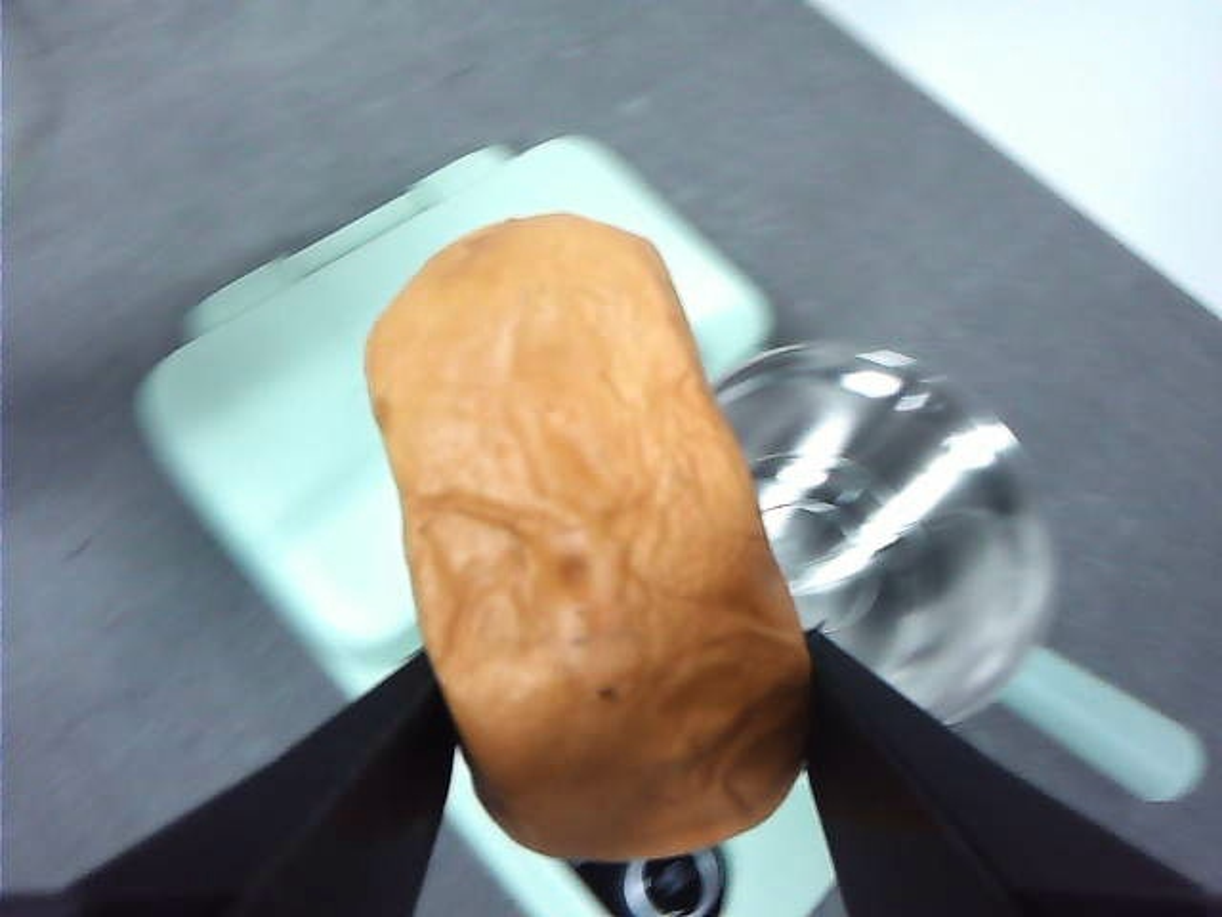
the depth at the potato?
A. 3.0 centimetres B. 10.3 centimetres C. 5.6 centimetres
B. 10.3 centimetres
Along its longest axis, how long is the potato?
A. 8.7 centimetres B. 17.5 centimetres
A. 8.7 centimetres
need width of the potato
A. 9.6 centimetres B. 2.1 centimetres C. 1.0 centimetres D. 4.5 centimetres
D. 4.5 centimetres
